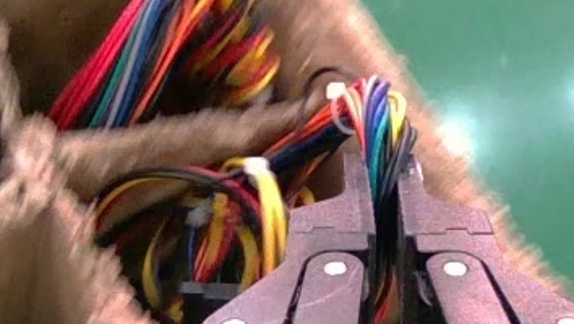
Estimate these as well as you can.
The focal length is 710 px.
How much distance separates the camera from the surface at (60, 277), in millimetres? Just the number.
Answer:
180
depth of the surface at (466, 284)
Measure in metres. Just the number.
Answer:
0.105
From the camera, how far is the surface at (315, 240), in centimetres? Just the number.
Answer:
12.2
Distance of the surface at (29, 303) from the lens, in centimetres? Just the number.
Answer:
20.6
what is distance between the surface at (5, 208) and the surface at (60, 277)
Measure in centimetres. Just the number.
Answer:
2.3
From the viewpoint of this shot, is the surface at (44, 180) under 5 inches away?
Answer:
No.
